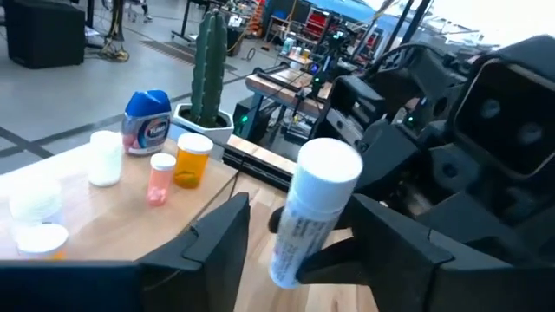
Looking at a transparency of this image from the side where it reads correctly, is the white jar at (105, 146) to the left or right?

left

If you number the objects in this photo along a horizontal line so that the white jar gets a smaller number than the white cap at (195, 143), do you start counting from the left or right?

left

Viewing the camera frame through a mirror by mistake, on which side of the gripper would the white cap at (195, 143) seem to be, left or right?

right

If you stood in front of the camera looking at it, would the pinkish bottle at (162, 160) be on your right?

yes

